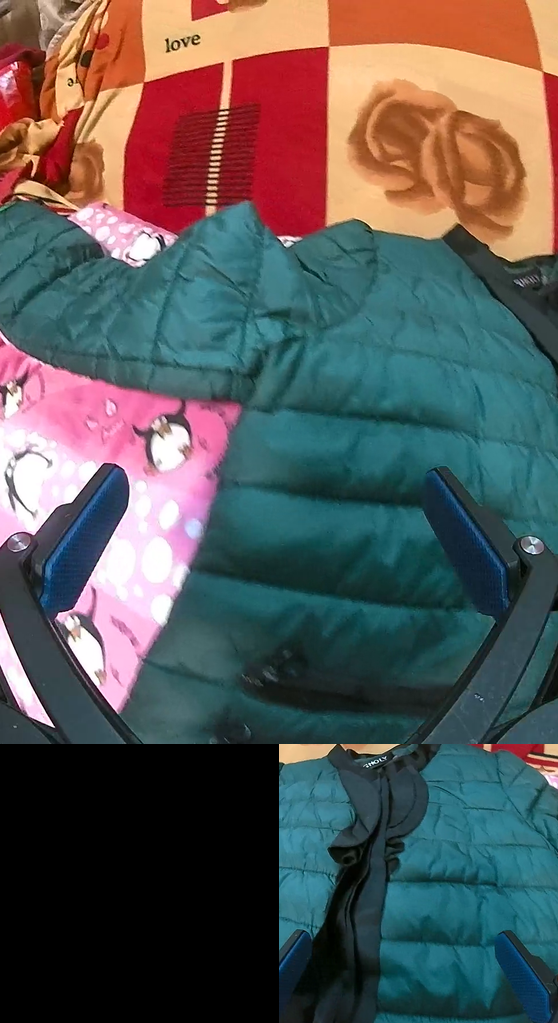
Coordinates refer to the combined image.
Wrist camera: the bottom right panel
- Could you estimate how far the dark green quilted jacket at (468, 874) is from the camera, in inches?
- Approx. 6.8 in
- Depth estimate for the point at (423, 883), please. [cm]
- Approx. 16.6 cm
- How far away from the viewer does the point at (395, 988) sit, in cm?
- Approx. 12.1 cm
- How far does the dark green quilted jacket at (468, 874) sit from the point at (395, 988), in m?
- Approx. 0.103 m
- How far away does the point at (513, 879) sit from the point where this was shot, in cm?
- Approx. 17.4 cm
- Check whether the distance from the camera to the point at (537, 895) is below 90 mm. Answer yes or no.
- No
